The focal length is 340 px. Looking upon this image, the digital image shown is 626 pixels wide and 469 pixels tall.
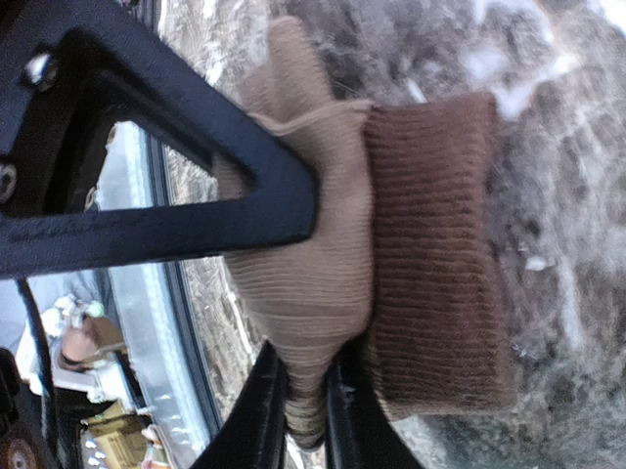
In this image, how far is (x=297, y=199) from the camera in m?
0.069

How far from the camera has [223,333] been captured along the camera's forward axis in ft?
0.572

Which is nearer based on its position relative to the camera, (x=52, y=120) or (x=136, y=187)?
(x=52, y=120)

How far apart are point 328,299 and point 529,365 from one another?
4.6cm

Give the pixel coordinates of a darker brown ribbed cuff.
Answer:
[435, 254]

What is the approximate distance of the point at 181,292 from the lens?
0.224 meters

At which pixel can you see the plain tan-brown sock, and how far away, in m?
(303, 264), 0.068 m

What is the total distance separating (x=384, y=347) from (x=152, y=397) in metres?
0.545

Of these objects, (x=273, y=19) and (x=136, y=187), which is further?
(x=136, y=187)

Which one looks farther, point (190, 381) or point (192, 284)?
point (190, 381)

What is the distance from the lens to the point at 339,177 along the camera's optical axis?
69 mm

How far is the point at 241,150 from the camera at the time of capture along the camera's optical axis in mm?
63

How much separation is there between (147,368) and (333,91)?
48.5 centimetres

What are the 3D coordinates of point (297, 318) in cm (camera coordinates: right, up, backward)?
(-0.1, -1.7, -6.8)

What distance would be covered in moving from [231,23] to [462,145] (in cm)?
11.5

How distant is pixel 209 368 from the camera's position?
0.682ft

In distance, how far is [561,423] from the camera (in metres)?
0.049

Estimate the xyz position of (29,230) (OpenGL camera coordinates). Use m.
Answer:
(-0.045, 0.001, -0.043)

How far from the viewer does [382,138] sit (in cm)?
6.8
